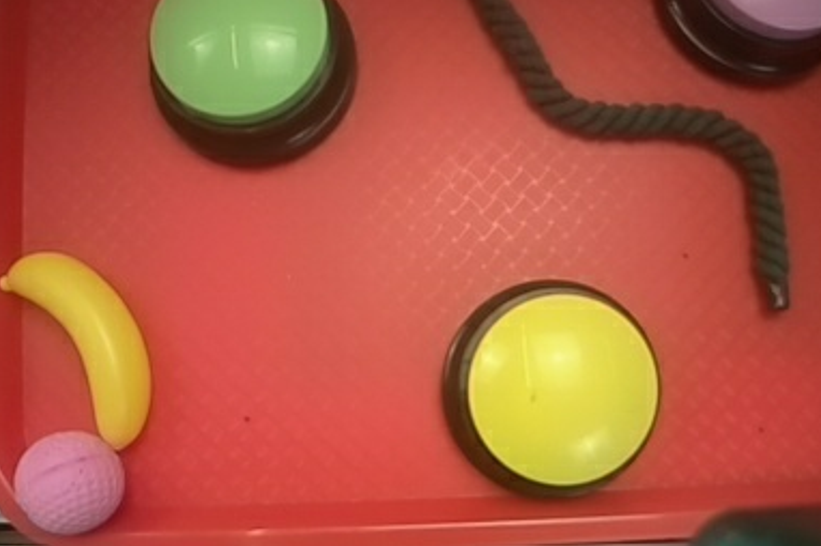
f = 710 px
Prompt: In the picture, if the pink ball slid a little to the right, would the sideways gap between the pink ball and the green button near column 248, row 50 widen?
[a] yes
[b] no
Response: b

Prompt: Measuring horizontal pixel position from the image's left edge, is the pink ball farther from that edge than the yellow button near column 557, row 390?
[a] no
[b] yes
Response: a

Prompt: To set a cup down as far from the yellow banana as possible, which side of the image should it go on, left or right?
[a] right
[b] left
Response: a

Prompt: A guess about which side of the yellow banana the yellow button near column 557, row 390 is on turned out correct. Which side was guessed, right or left?
[a] right
[b] left
Response: a

Prompt: If the camera had to dodge the green button near column 248, row 50, which way should it dodge, left or right?
[a] right
[b] left
Response: a

